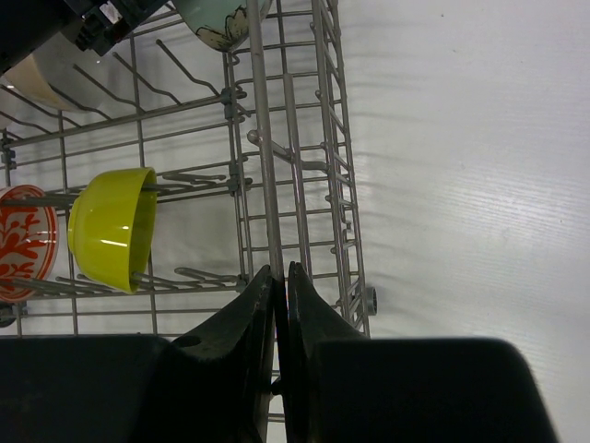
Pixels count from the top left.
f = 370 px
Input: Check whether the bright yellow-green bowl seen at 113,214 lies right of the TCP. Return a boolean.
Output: False
